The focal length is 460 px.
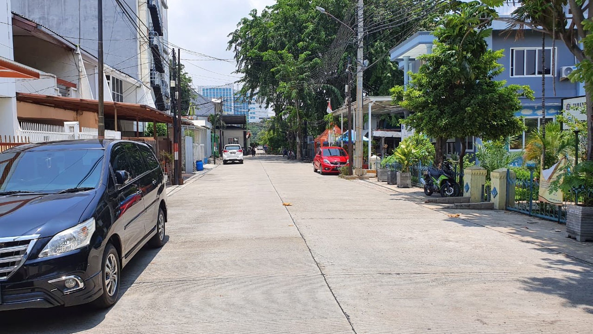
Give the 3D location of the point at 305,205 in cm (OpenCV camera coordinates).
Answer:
(26, 110, 1323)

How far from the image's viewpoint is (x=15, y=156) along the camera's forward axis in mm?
6059

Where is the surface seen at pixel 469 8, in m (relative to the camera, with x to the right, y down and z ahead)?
(3.80, -3.49, 10.08)

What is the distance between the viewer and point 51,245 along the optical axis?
438 cm

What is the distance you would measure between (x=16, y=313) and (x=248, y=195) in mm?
11085

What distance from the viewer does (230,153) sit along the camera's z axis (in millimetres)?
40656

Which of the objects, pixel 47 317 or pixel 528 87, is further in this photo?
pixel 528 87

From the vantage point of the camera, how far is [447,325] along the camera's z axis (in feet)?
14.8

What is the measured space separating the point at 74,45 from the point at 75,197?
1790 centimetres

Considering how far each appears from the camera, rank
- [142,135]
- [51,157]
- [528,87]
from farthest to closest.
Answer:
[142,135] > [528,87] > [51,157]

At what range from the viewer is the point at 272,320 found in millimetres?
4660

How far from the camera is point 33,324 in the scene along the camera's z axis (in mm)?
4719

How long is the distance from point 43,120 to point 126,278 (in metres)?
14.7

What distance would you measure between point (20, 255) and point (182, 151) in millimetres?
23815

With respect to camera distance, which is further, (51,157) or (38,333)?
(51,157)

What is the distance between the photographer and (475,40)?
438 inches

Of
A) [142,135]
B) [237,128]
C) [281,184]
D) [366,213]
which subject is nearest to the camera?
[366,213]

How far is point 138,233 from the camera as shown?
647 centimetres

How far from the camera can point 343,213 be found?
11633 mm

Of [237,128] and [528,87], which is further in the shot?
[237,128]

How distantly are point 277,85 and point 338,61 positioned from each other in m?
9.20

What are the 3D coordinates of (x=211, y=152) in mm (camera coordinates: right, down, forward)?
(-9702, -1640, 52500)

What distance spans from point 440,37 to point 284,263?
31.5 ft
